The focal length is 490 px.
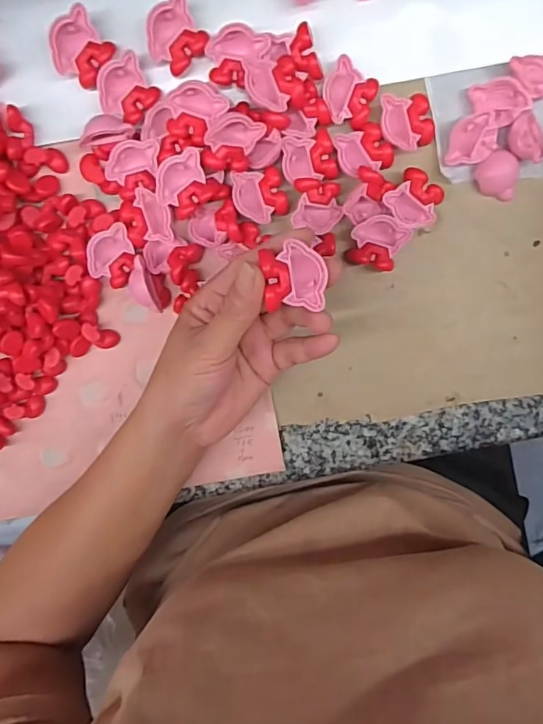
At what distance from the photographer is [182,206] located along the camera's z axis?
31.0cm

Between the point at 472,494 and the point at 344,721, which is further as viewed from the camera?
the point at 472,494

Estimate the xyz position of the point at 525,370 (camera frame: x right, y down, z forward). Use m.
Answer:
(0.182, 0.006, 0.353)

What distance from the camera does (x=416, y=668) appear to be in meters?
0.23

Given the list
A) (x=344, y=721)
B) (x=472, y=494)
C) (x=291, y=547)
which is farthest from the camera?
(x=472, y=494)

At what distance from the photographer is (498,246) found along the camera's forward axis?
341 millimetres

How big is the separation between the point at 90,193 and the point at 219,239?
9.7 centimetres

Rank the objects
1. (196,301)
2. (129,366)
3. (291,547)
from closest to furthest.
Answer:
(196,301) → (291,547) → (129,366)

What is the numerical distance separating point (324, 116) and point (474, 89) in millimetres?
102

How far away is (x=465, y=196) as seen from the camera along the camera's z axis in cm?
33.5

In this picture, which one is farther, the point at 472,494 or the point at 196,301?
the point at 472,494

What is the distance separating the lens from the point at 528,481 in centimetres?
109.1

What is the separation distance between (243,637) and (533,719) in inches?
5.11

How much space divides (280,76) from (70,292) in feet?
0.64

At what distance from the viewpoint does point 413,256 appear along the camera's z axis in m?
0.34

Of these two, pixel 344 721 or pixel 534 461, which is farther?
pixel 534 461

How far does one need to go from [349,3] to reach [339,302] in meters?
0.19

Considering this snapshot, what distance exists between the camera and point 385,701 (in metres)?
0.22

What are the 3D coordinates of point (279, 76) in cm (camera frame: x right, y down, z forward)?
(0.5, -17.5, 30.0)

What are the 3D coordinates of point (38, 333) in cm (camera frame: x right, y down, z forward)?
(-15.2, -1.9, 32.0)

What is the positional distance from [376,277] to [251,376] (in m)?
0.12

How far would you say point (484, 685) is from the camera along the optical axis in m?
0.22

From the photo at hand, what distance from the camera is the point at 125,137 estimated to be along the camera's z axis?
1.017 feet
